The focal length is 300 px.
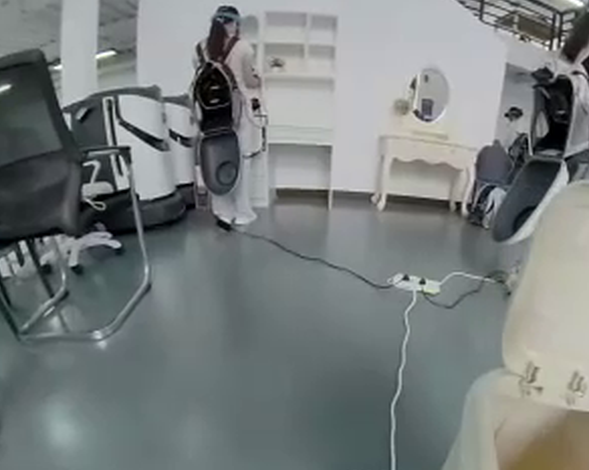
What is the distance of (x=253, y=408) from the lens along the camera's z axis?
2.368 ft

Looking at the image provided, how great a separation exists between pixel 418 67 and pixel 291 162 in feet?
5.639

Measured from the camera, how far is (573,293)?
22.9cm

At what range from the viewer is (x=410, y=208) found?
10.786 ft

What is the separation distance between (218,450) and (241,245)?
149.4 cm

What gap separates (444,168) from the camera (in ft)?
11.383

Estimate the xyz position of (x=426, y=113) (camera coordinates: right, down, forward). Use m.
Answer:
(1.381, -1.409, 3.245)

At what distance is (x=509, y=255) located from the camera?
1953 mm

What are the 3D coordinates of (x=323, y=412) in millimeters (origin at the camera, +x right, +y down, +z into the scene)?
(61, 451, 692)

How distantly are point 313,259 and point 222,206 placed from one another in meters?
1.069

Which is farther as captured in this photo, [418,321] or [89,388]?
[418,321]

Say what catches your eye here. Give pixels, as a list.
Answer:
- bin (567,460)

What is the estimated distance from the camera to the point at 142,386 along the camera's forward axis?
81.9cm

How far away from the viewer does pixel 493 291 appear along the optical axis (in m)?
1.351

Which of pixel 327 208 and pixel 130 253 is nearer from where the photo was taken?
pixel 130 253

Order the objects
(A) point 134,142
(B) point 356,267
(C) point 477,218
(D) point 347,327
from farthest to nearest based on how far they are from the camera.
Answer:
(C) point 477,218
(A) point 134,142
(B) point 356,267
(D) point 347,327

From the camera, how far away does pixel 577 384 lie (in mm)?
230

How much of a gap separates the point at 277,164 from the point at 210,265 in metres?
2.138
